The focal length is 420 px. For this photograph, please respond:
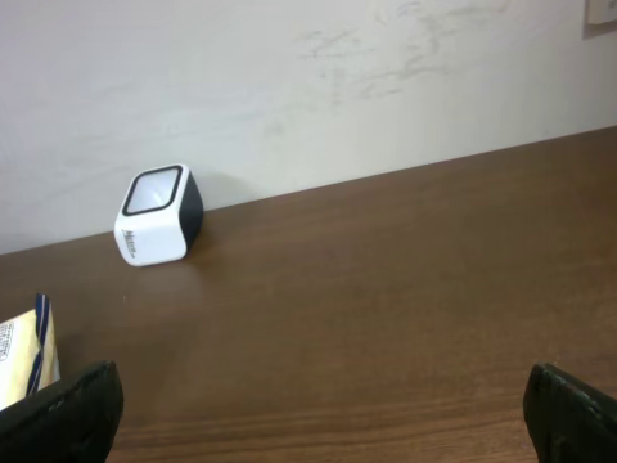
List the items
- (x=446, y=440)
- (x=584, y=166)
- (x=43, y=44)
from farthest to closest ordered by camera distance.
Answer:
(x=43, y=44), (x=584, y=166), (x=446, y=440)

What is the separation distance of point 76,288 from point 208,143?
261 mm

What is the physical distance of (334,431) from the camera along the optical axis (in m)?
0.274

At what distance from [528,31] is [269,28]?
328mm

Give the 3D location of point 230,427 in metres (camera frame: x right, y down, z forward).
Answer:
(-0.055, 0.139, 0.297)

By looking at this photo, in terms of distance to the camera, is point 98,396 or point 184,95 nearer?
point 98,396

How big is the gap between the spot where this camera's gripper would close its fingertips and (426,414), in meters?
0.205

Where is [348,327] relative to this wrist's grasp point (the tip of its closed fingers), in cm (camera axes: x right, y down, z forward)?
(3.2, 4.7, 25.9)

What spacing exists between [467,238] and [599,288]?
5.05 inches

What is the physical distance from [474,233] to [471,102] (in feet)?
0.749

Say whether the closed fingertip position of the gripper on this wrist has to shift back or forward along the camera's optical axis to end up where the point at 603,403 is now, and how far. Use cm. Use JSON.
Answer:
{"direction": "back", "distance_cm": 2.4}

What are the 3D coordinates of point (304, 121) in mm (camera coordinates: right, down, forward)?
(-6, -154, 583)

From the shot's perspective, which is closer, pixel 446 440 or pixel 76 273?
pixel 446 440

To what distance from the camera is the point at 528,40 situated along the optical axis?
0.518 m

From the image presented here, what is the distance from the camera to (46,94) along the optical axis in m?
0.582

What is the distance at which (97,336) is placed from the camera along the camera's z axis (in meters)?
0.439

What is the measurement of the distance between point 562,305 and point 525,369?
0.074m

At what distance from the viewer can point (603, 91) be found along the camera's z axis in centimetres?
54.3

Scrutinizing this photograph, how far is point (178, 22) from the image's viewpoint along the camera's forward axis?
20.85 inches

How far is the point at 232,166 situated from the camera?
621mm

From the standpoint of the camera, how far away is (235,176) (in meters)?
0.629

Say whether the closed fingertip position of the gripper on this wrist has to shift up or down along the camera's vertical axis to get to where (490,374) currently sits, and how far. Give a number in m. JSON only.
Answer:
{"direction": "down", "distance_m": 0.063}

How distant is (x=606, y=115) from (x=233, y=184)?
1.764ft

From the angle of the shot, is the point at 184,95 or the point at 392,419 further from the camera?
the point at 184,95

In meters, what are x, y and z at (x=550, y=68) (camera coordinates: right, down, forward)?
(0.319, -0.214, 0.533)

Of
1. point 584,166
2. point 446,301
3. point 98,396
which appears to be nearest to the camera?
point 98,396

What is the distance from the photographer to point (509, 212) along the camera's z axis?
44.2cm
